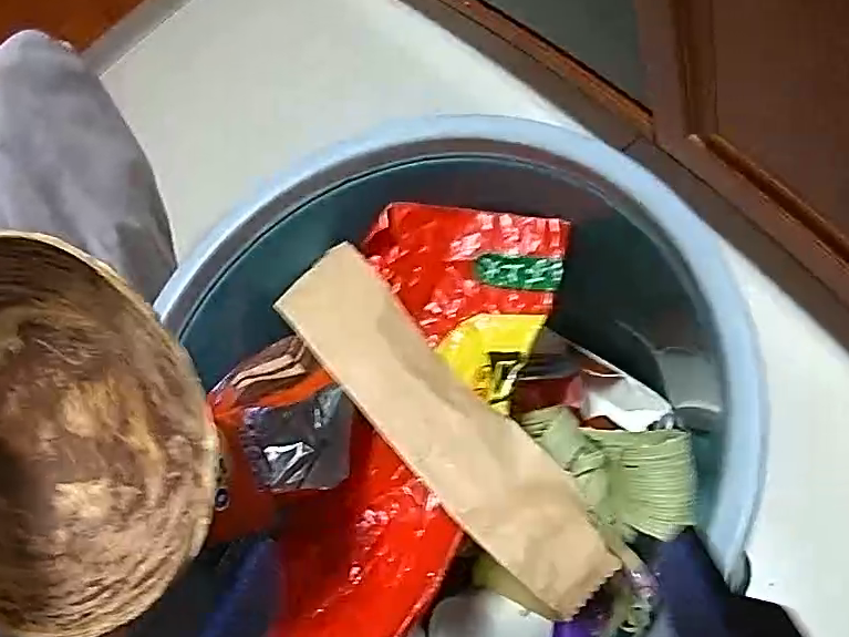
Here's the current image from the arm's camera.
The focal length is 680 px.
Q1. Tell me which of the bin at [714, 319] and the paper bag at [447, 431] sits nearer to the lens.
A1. bin

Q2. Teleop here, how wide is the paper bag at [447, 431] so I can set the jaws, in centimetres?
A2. 3.4

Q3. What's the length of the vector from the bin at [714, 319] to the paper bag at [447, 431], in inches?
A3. 3.8

